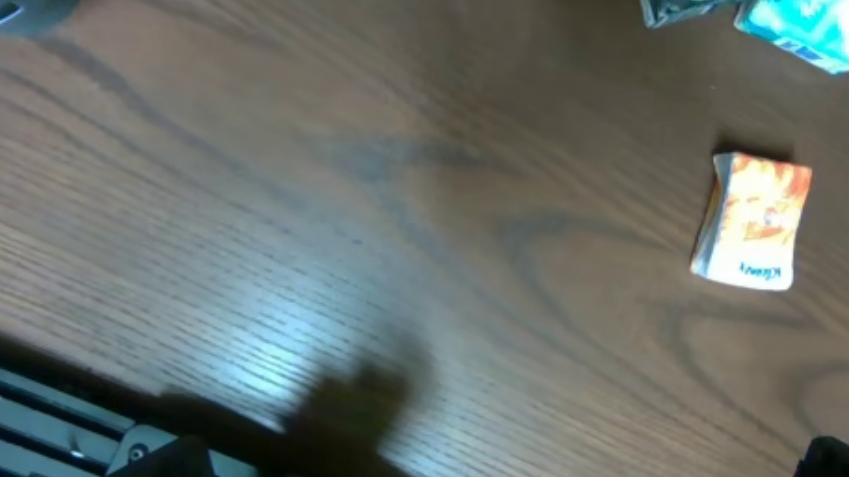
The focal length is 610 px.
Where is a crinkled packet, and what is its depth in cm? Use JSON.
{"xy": [762, 188], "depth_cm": 33.6}
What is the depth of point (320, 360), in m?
0.335
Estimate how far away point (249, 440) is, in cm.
33.2
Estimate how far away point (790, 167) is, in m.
0.338
